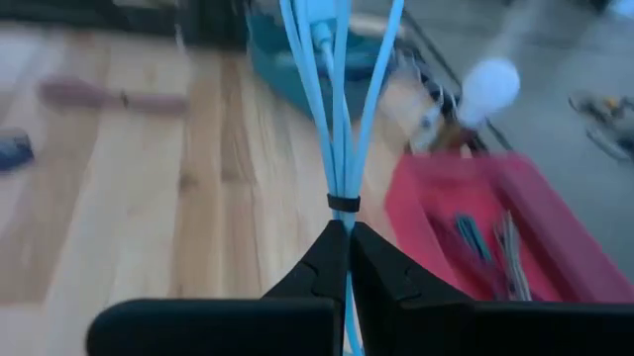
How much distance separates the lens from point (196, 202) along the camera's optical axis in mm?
332

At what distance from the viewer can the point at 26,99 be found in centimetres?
36.8

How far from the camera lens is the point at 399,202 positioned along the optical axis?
345mm

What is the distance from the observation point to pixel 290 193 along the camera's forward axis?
367 millimetres

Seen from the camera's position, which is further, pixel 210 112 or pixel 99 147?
pixel 210 112

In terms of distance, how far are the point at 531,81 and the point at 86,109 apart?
11.392ft

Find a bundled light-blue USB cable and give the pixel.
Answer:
(337, 118)

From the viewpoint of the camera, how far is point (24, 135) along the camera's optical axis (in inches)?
12.64

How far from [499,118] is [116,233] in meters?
2.644

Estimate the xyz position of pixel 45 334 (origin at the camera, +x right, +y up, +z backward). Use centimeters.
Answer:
(-19.9, -11.3, -23.4)

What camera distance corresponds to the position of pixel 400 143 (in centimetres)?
46.8

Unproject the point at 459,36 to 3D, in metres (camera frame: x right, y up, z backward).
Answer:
(1.424, 1.450, -3.230)

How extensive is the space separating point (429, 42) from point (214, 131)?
306.7 cm

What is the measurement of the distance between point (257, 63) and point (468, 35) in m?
3.533

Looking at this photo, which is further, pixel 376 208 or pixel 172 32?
pixel 172 32

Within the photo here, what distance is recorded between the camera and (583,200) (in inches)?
77.59

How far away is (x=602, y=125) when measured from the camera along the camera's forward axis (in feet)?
8.798

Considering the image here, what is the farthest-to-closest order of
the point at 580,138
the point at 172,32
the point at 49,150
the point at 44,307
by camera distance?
the point at 580,138 > the point at 172,32 > the point at 49,150 > the point at 44,307
